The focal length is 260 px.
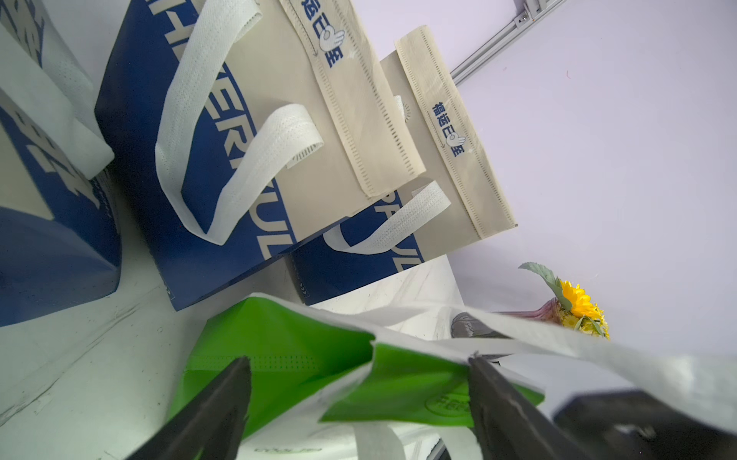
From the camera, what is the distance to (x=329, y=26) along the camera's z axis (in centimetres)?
14.6

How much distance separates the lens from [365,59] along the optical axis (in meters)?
0.14

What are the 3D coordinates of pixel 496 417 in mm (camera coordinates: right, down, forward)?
(40, 53, 77)

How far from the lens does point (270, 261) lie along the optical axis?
19.4 cm

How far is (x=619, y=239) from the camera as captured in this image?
1.787 ft

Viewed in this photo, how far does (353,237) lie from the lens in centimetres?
29.3

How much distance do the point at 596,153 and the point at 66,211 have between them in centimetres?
78.9

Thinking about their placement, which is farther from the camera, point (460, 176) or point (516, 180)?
point (516, 180)

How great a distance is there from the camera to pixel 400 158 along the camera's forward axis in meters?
0.14

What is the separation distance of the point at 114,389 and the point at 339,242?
22.1cm

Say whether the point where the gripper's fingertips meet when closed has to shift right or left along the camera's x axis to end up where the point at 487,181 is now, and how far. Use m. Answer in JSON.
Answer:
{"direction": "right", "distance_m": 0.111}

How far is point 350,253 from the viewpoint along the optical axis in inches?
11.35

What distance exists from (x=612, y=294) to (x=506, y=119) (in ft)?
1.46

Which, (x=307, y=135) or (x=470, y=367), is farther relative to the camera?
(x=307, y=135)

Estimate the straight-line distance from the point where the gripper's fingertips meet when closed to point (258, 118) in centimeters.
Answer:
15.6

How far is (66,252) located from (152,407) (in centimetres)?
17.4

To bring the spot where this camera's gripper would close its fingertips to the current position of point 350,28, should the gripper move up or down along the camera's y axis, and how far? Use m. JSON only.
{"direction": "up", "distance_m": 0.152}

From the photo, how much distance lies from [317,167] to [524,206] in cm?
66.3

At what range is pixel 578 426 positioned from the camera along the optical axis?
3.44 inches

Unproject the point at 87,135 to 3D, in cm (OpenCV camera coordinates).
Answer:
(-15.3, -4.8, 14.5)

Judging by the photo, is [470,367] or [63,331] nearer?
[470,367]

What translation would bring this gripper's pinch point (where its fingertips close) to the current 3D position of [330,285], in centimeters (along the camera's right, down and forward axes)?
(-3.9, 1.6, 22.1)

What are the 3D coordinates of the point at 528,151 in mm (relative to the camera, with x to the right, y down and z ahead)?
(411, -174, 640)

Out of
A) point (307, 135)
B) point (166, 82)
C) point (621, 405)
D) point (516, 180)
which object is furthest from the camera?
point (516, 180)

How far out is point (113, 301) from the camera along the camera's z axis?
0.757 ft

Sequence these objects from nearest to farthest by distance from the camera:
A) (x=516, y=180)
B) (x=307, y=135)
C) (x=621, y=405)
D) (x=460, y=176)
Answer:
1. (x=621, y=405)
2. (x=307, y=135)
3. (x=460, y=176)
4. (x=516, y=180)
